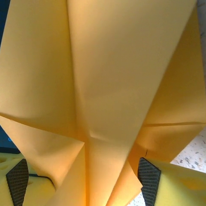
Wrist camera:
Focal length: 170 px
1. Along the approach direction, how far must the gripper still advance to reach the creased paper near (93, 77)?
14 mm
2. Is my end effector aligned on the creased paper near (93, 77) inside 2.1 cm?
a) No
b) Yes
a)
